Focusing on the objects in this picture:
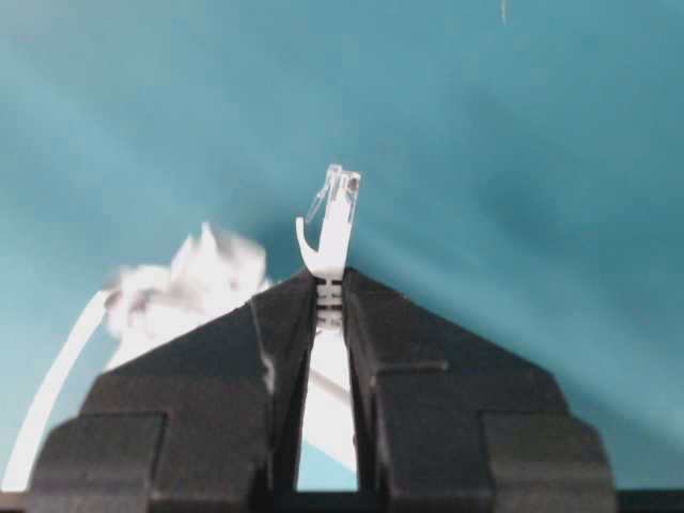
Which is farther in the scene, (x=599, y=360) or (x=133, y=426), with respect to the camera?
(x=599, y=360)

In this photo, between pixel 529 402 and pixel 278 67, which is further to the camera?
pixel 278 67

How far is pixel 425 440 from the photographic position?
0.249 feet

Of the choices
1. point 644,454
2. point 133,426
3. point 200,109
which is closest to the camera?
point 133,426

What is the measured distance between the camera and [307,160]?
23.6 centimetres

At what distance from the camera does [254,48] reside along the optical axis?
244mm

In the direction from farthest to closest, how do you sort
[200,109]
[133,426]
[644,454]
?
1. [200,109]
2. [644,454]
3. [133,426]

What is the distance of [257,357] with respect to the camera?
9.1 cm

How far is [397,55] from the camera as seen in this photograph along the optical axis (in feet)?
0.777

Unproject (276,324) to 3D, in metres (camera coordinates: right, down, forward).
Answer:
(-0.009, 0.009, 0.106)

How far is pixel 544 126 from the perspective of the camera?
0.747 ft

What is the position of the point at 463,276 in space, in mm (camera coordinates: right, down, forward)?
(40, 3, 224)

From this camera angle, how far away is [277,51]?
24.2 cm

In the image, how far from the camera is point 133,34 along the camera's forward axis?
25.1 centimetres

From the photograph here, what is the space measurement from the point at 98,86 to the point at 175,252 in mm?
69

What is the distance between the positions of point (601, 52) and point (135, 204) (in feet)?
0.542

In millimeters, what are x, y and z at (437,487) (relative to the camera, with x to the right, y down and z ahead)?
(10, 22, 70)

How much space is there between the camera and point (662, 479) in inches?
8.25

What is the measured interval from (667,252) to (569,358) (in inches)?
1.79

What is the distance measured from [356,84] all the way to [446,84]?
3.0 centimetres

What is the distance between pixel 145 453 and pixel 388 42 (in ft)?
0.641

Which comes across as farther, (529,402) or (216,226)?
(216,226)

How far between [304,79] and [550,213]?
3.72 inches
